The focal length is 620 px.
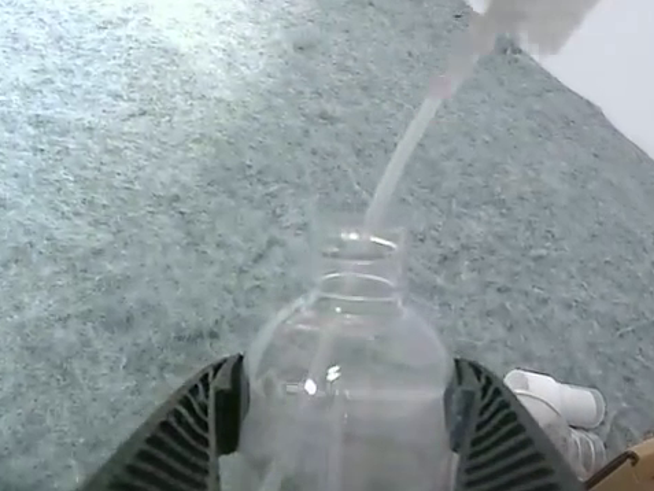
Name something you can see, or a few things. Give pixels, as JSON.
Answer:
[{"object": "clear bottle", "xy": [335, 390]}]

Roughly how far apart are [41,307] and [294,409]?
17.6 cm

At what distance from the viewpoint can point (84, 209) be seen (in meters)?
0.30

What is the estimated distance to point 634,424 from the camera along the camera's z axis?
0.923 feet

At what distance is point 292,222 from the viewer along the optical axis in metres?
0.32

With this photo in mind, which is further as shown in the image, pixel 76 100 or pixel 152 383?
pixel 76 100

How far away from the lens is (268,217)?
12.66 inches

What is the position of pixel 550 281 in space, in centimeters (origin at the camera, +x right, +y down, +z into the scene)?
(12.5, 2.0, 33.9)

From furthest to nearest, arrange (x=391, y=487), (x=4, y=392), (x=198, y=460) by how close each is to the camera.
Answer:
(x=4, y=392)
(x=391, y=487)
(x=198, y=460)

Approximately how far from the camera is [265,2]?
0.49 metres

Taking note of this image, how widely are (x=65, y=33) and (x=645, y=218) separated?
391 millimetres

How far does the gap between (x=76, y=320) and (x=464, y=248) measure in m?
0.20

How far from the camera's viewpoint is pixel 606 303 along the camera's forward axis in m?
0.34

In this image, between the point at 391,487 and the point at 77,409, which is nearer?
the point at 391,487

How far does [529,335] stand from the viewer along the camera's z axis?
1.004 ft

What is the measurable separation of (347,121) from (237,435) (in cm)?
30.7

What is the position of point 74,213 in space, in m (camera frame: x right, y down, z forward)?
(-0.115, -0.015, 0.296)

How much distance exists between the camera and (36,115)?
1.100ft
